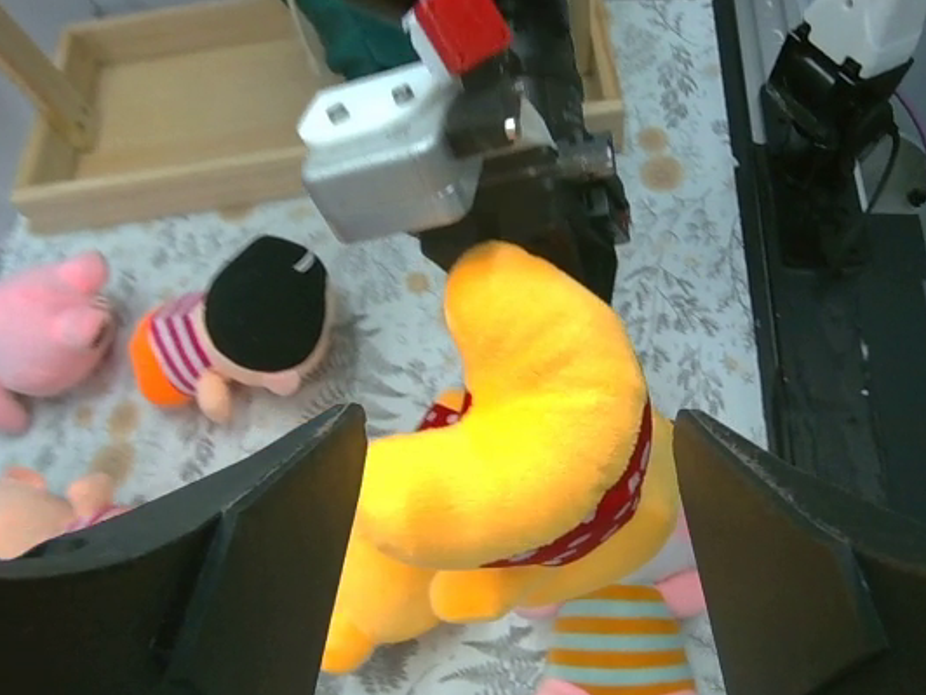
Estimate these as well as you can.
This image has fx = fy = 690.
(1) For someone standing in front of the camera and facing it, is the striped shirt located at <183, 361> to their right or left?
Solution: right
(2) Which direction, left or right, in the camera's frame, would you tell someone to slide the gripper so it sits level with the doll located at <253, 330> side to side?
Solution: left
